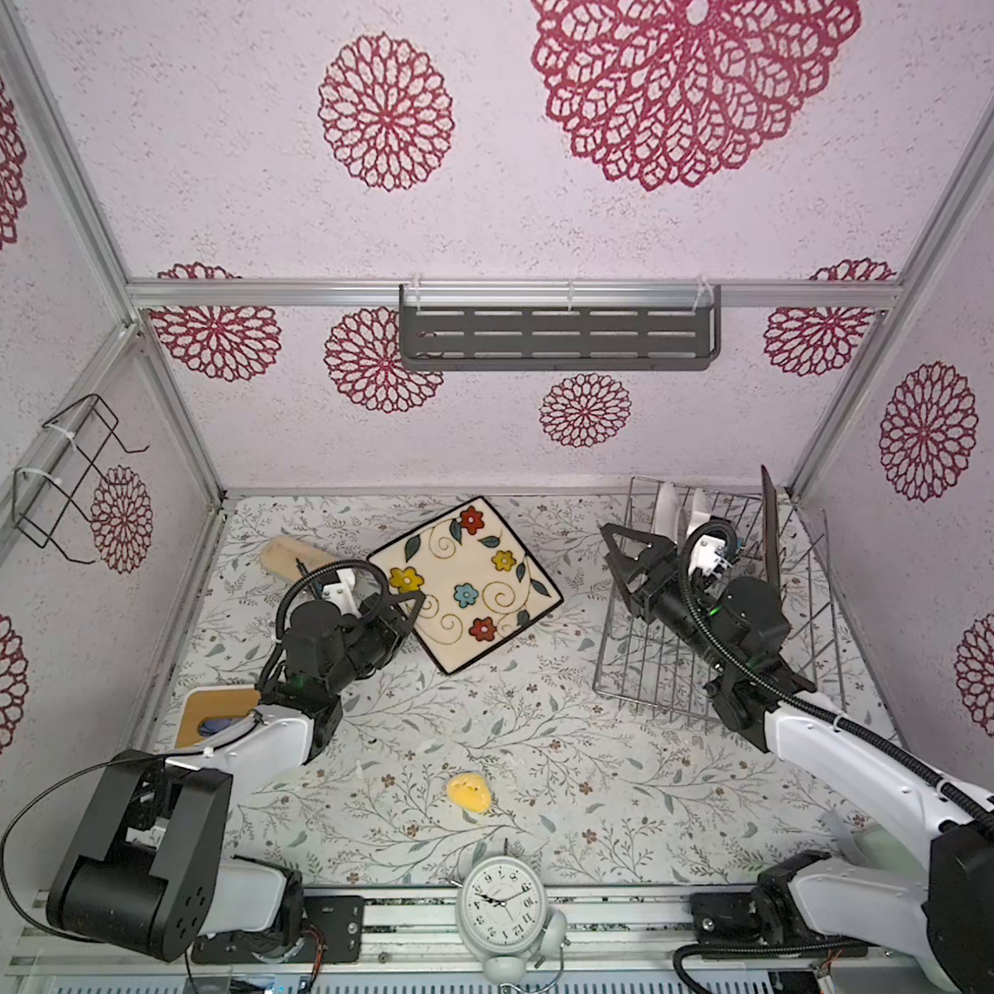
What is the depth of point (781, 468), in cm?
123.7
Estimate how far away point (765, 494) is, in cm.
94.9
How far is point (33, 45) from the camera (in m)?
0.720
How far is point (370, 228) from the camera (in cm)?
88.2
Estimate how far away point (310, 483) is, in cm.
126.6
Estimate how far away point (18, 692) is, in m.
0.754
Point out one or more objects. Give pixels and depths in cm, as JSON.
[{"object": "white alarm clock", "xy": [503, 910], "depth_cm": 73.4}, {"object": "yellow small piece", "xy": [469, 789], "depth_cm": 84.3}]
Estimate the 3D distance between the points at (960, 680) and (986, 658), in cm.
6.4
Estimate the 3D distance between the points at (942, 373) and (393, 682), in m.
0.946
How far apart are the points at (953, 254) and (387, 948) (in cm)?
120.6
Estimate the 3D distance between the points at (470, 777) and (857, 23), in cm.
103.9
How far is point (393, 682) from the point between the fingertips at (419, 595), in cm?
19.1
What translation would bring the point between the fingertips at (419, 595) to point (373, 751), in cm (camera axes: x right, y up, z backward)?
-7.1, -23.2, -3.9
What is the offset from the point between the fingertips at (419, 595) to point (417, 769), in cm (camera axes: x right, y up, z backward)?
-0.5, -25.2, -2.4
